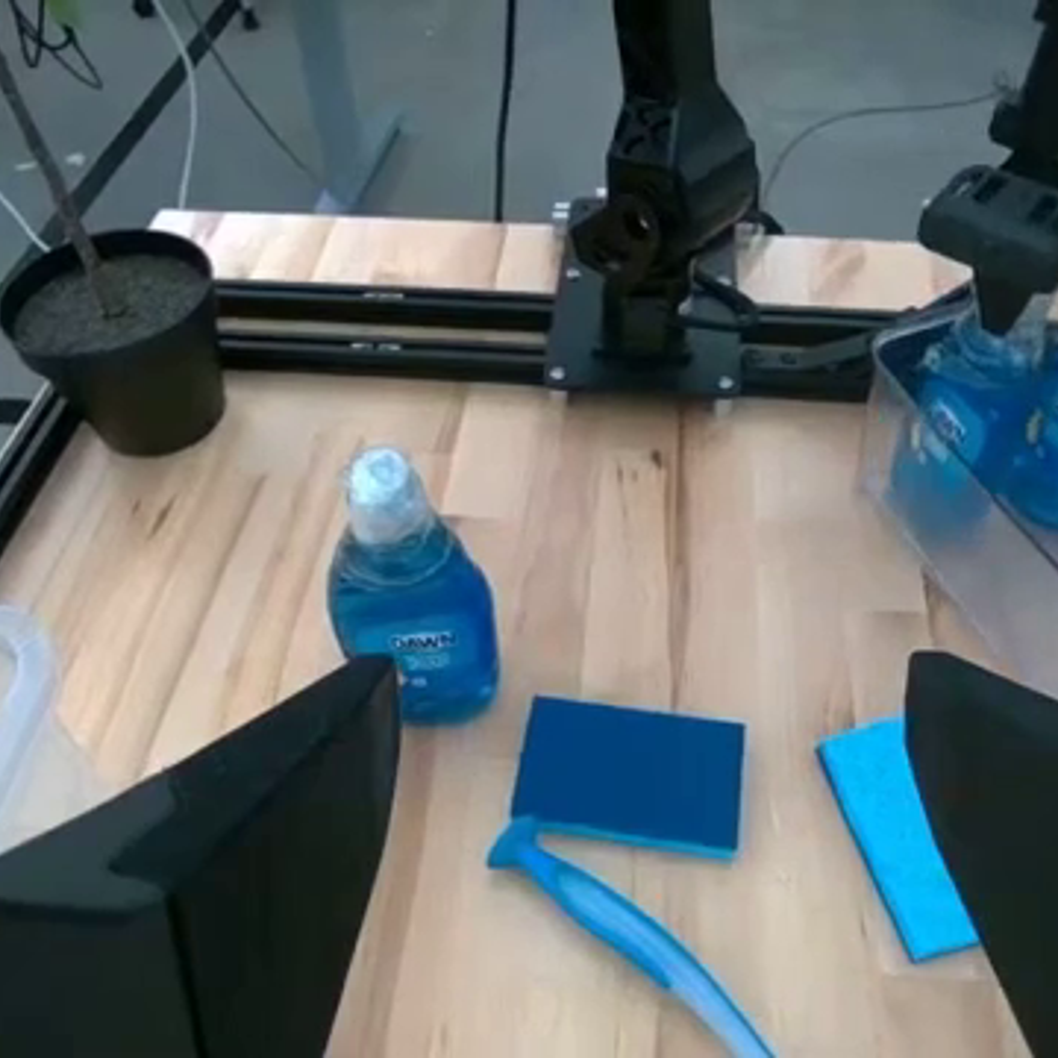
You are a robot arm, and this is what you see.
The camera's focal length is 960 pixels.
If you traced a finger across the picture starting from its right side, would it hit the dark blue rectangular sponge at pixel (630, 777) after the soap bottle at pixel (974, 377)?
A) no
B) yes
B
If you pan a magnifier upward starting at the photo's bottom edge, which of the dark blue rectangular sponge at pixel (630, 777) or the soap bottle at pixel (974, 377) does it pass over first?
A) the soap bottle
B) the dark blue rectangular sponge
B
For the soap bottle at pixel (974, 377) to be deleted by the crop, which half of the frame should be trimmed off, left or right?
A) left
B) right
B
If a scanner read this picture from top to bottom, which of the soap bottle at pixel (974, 377) or the dark blue rectangular sponge at pixel (630, 777) would get scanned first?
A) the soap bottle
B) the dark blue rectangular sponge
A
